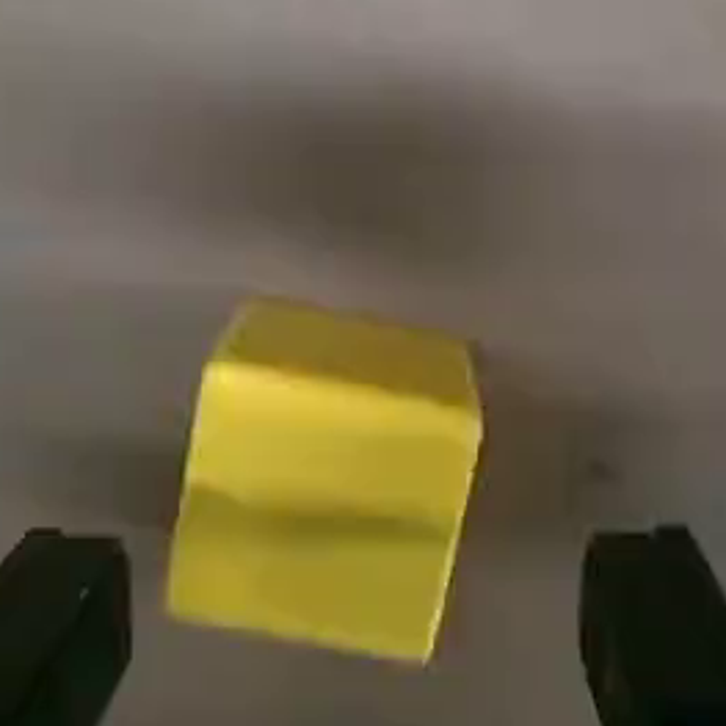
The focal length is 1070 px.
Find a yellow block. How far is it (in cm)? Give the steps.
Pixel: (324, 481)
Edges: (187, 451), (468, 507)
Apparent size = sqrt((468 - 187)^2 + (507 - 451)^2) = 287 px
Real size: about 5.0 cm
Distance from the camera = focal length * real size / apparent size = 1070 * 5.0 / 287 = 18.6 cm
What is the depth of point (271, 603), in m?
0.188
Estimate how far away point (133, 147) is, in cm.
22.4
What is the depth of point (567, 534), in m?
0.241
